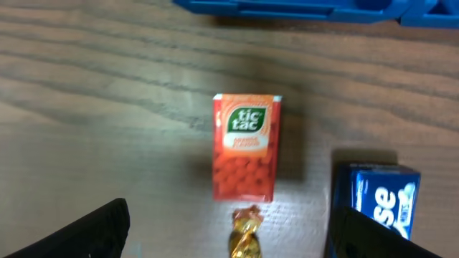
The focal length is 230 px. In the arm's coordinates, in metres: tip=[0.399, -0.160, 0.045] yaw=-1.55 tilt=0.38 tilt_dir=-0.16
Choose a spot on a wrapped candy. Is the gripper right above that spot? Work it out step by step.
Wrapped candy: at (244, 233)
Spot straight below the gripper: (224, 183)
Offset right in the picture ≈ 0.014 m
Offset up in the picture ≈ -0.036 m
Picture right, in the arm's axes = (cos(yaw), sin(yaw)) = (cos(-1.55), sin(-1.55)) = (0.021, -1.000)
Picture up, in the arm's axes = (-sin(yaw), cos(yaw)) = (1.000, 0.021)
Move = offset right · picture right + offset up · picture up = 0.014 · (0.021, -1.000) + (-0.036) · (1.000, 0.021) = (-0.036, -0.015) m
New position = tip + move = (0.399, -0.160) + (-0.036, -0.015) = (0.363, -0.175) m
Distance to move = √((-0.036)² + (-0.015)²) = 0.039 m
Lined up (within 0.02 m)? 0.039 ≥ 0.02, so no
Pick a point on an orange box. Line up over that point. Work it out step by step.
Orange box: at (246, 146)
Spot straight below the gripper: (224, 183)
Offset right in the picture ≈ 0.012 m
Offset up in the picture ≈ 0.023 m
Picture right, in the arm's axes = (cos(yaw), sin(yaw)) = (cos(-1.55), sin(-1.55)) = (0.021, -1.000)
Picture up, in the arm's axes = (-sin(yaw), cos(yaw)) = (1.000, 0.021)
Move = offset right · picture right + offset up · picture up = 0.012 · (0.021, -1.000) + 0.023 · (1.000, 0.021) = (0.023, -0.012) m
New position = tip + move = (0.399, -0.160) + (0.023, -0.012) = (0.422, -0.172) m
Distance to move = √(0.023² + (-0.012)²) = 0.026 m
Lined up already (within 0.02 m)? 0.026 ≥ 0.02, so no
